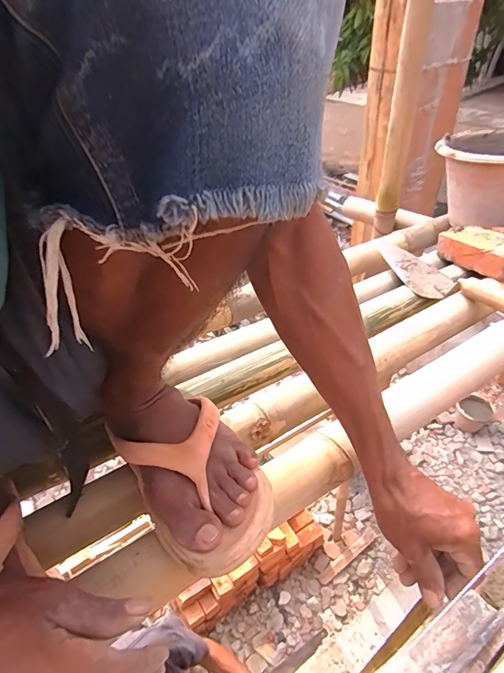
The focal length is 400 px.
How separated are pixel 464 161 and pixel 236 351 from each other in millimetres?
602

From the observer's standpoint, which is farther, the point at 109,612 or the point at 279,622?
the point at 279,622

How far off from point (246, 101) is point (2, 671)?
0.278 metres

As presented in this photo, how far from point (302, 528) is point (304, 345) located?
2.010 metres

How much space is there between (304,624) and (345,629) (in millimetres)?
206

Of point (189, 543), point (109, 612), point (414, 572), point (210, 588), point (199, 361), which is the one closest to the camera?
point (109, 612)

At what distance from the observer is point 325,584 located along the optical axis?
2069 millimetres

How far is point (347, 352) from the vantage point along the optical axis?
0.342 m

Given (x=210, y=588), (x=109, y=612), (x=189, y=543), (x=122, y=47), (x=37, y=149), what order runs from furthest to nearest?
(x=210, y=588) → (x=189, y=543) → (x=109, y=612) → (x=37, y=149) → (x=122, y=47)

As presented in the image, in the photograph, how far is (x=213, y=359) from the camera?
58.5 cm

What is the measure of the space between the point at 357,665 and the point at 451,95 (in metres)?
2.366

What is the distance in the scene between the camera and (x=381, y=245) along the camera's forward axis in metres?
0.783

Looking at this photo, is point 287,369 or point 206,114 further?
point 287,369

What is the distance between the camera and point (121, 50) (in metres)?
0.117

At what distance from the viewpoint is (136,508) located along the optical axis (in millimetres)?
410

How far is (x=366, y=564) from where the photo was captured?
2.140 metres

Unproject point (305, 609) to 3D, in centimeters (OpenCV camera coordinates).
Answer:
(28.7, 145.2, 198.4)

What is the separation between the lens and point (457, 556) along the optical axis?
33.0cm

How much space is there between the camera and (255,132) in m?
0.124

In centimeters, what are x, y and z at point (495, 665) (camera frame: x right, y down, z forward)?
(21.4, 28.9, 31.2)

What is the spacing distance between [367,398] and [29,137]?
0.286 meters

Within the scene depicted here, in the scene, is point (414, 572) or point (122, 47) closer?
point (122, 47)

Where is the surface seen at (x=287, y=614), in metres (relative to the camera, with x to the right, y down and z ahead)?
(0.192, 1.468, 1.968)
